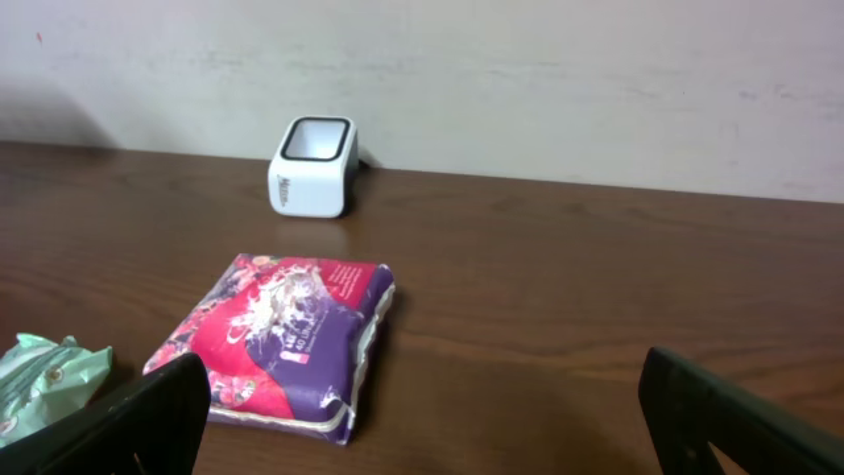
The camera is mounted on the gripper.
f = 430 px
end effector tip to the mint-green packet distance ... 27.9 cm.
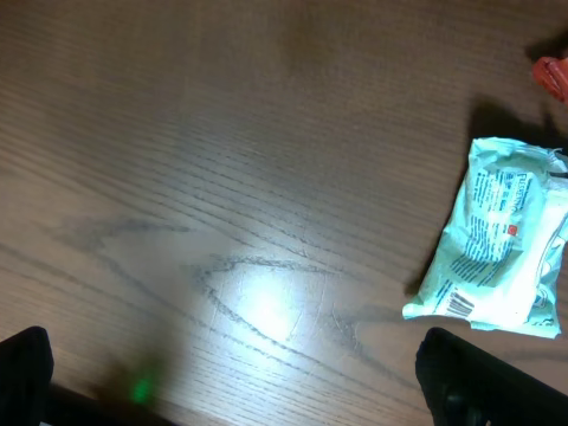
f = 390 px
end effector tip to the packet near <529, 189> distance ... 18.8 cm.
